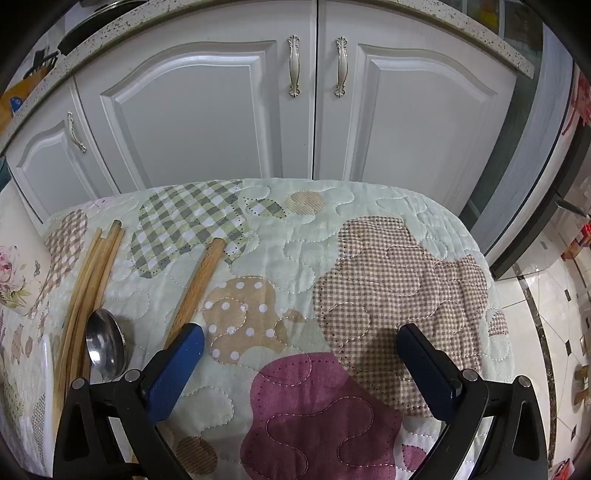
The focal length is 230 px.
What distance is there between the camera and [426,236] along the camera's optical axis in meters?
0.14

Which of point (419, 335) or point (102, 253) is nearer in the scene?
point (419, 335)

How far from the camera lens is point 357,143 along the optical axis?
37.2cm

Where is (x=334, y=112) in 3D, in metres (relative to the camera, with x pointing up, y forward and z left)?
(0.250, 0.320, -0.061)

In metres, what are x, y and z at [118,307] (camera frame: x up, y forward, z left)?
(-0.030, 0.114, 0.120)

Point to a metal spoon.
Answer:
[105,347]

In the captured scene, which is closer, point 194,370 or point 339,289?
point 194,370

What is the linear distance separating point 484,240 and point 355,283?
610 mm

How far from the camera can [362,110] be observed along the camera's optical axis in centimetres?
31.5

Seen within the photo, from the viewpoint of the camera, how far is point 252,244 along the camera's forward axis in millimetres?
141

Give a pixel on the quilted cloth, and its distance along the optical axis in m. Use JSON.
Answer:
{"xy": [369, 229], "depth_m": 0.147}

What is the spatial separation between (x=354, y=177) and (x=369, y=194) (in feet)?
0.98

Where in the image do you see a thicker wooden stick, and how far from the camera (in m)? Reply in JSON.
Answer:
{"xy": [201, 280], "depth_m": 0.123}

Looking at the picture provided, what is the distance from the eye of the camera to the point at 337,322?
0.11 meters

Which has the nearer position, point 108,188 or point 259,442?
point 259,442

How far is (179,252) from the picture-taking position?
139mm

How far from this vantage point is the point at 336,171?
0.42 m

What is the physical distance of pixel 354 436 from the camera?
7.9 cm

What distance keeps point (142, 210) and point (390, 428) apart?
0.777ft

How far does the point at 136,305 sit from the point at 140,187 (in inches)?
16.36
